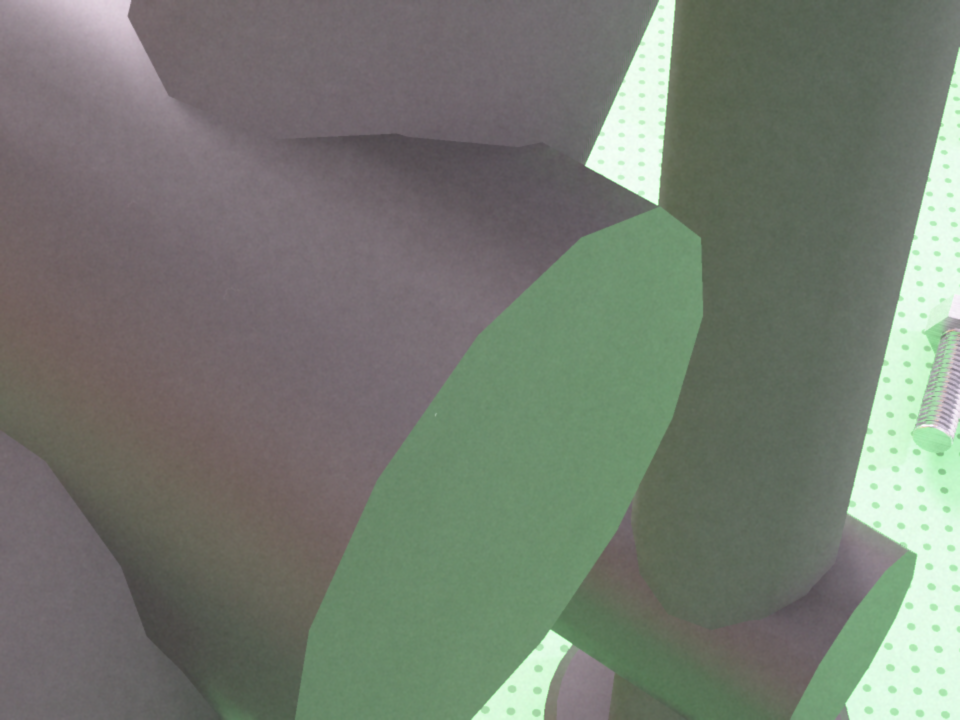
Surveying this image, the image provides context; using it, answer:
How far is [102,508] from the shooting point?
210 mm

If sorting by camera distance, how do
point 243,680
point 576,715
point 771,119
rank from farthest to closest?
1. point 576,715
2. point 771,119
3. point 243,680

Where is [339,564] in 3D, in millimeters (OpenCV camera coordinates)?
(-14, 20, 195)

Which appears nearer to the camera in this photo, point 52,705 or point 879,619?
point 52,705

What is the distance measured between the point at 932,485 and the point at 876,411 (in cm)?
4.0

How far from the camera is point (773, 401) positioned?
46.8cm

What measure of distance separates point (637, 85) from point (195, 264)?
0.714 m

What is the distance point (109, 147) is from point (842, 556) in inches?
14.89

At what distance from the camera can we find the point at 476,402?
7.98 inches

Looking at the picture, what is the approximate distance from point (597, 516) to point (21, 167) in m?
0.086

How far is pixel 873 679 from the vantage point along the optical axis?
0.702m

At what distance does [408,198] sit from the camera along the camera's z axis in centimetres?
20.7

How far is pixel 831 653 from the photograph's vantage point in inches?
21.52

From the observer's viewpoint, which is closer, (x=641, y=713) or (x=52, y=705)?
(x=52, y=705)

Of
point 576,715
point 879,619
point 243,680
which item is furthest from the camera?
point 576,715

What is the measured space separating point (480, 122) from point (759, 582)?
0.335 meters

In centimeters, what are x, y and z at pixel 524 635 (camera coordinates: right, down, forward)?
(0.6, 3.5, 25.4)

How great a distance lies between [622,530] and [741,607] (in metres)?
0.043

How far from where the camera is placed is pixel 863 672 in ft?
1.994

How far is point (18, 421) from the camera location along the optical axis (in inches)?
8.36

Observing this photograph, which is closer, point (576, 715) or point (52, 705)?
point (52, 705)

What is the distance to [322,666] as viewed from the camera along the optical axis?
20.4 cm

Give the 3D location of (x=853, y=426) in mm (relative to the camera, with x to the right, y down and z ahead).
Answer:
(93, 17, 490)
